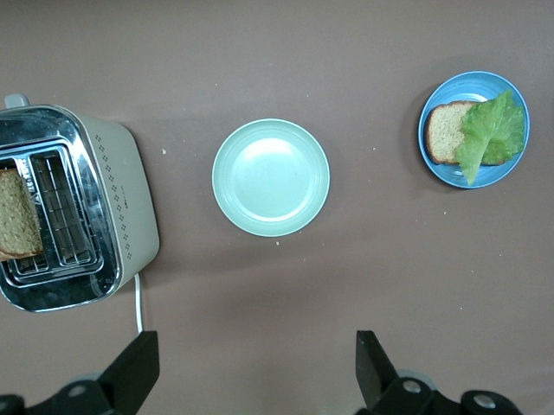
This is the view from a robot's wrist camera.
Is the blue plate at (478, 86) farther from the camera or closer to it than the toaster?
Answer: farther
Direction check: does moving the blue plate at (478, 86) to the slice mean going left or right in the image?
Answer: left
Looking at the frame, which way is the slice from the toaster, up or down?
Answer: down
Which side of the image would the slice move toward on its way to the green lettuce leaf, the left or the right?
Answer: right
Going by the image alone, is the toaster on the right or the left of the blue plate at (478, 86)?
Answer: left
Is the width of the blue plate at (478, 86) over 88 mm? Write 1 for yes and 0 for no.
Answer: 1
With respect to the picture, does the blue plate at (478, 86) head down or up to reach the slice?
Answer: down
